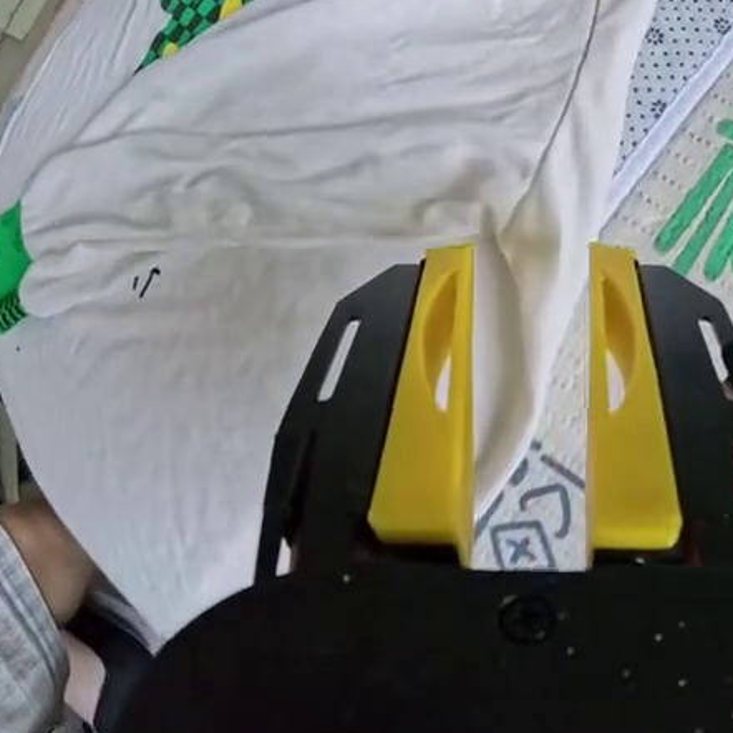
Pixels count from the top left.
Relative to the camera, is the spot at pixel (141, 466) farther off than the spot at pixel (214, 257)? Yes.
Please give distance of the spot at pixel (214, 257) from the spot at pixel (165, 490). Straight line: 13.9 cm.
Estimate the distance between the camera and the spot at pixel (493, 440). Roughly 19.3 cm.
Can you see whether the spot at pixel (329, 292) or the spot at pixel (165, 490) is farther from the camera? The spot at pixel (165, 490) is further.
Could you estimate how far the spot at pixel (382, 312) is from the camera? Roughly 9.9 cm.
From this vantage point, how far off is the spot at pixel (501, 393)? 18.9 cm.
